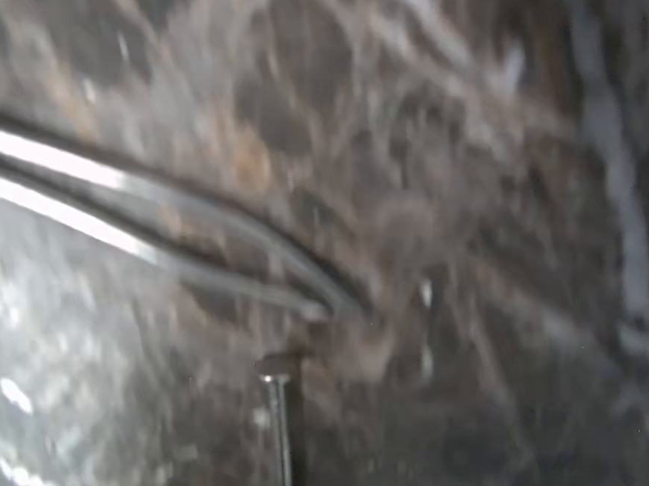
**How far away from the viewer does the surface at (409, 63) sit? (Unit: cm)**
Around 7.6 cm.

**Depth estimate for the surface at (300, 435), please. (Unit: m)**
It's about 0.086 m away.

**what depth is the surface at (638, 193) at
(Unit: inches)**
Maybe 3.4 in.

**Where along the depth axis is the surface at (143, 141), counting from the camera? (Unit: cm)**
Roughly 7.2 cm from the viewpoint.

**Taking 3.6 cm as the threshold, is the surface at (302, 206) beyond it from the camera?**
yes

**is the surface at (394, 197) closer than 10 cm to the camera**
yes

